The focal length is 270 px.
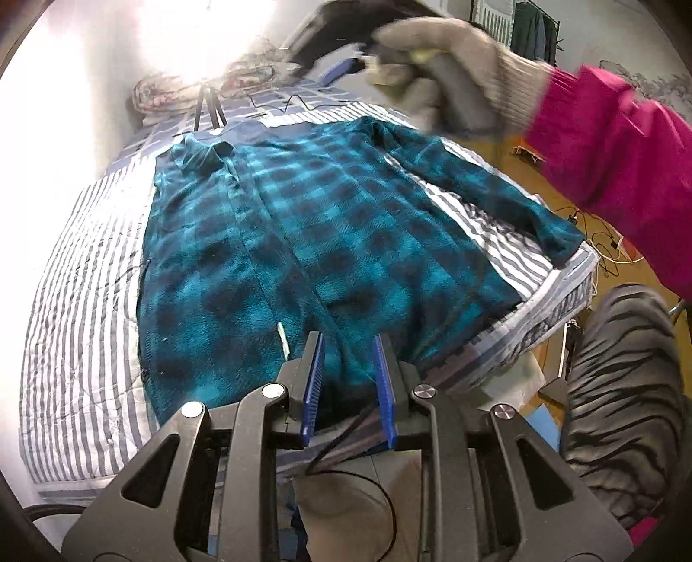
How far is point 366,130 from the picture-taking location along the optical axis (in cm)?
49.0

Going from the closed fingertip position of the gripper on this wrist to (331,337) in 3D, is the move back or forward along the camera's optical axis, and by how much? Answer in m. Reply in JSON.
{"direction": "forward", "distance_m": 0.091}

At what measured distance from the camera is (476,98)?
0.337ft

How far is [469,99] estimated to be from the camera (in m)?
0.105

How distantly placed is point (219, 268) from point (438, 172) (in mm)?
367

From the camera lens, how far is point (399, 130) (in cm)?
47.5

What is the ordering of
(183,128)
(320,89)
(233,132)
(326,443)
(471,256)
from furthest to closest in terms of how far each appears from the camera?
1. (320,89)
2. (183,128)
3. (233,132)
4. (471,256)
5. (326,443)

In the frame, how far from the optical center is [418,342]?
22.6 centimetres

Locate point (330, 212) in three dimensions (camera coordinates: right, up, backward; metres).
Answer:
(-0.022, 0.080, -0.340)

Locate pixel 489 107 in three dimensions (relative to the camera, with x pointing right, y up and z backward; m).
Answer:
(0.073, 0.085, -0.101)

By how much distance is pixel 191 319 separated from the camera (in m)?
0.209

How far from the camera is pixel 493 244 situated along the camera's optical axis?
0.325 m

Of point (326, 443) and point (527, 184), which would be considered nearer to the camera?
point (326, 443)

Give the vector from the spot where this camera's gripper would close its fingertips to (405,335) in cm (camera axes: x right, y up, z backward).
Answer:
(5.3, -2.1, -9.9)

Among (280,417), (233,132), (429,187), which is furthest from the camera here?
(233,132)

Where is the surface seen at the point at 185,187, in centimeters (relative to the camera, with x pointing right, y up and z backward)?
(-25.2, 13.4, -34.5)

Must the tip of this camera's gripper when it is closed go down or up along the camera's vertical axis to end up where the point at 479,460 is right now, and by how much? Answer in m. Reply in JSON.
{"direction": "down", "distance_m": 0.024}

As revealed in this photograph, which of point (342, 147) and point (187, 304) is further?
point (342, 147)

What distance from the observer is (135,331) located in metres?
0.222

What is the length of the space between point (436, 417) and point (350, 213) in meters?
0.294

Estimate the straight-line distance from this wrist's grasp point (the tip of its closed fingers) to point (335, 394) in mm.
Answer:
77

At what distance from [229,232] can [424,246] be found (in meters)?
0.221

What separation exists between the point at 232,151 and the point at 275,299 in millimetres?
331

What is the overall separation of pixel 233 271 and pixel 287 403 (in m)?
0.196

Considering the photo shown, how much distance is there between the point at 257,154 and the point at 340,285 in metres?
0.362

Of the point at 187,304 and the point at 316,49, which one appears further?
the point at 187,304

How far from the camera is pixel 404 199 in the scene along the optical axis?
0.361m
